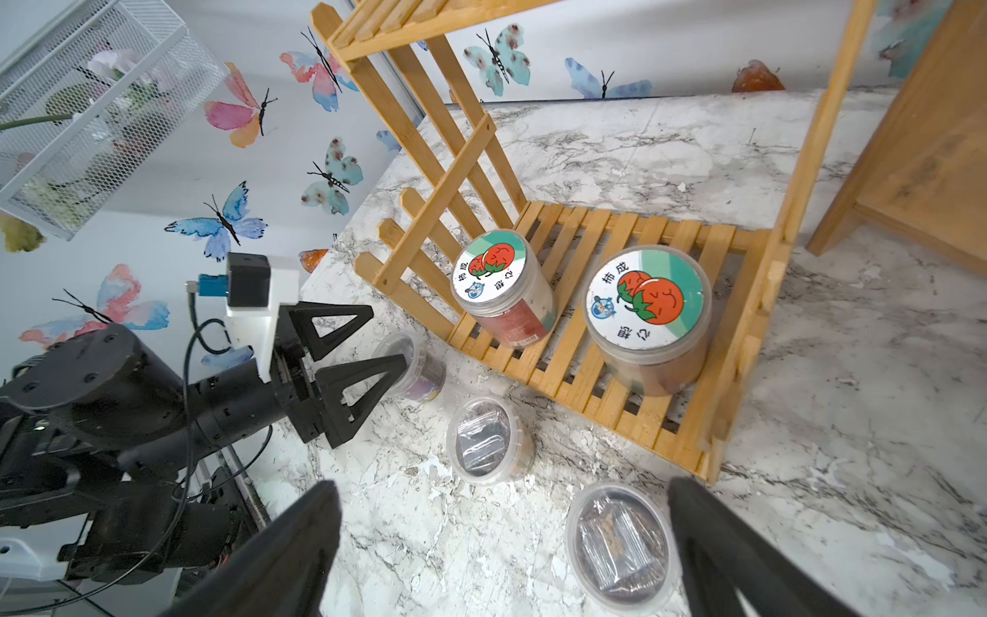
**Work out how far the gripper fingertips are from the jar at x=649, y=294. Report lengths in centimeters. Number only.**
19.1

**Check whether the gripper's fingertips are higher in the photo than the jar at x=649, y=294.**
no

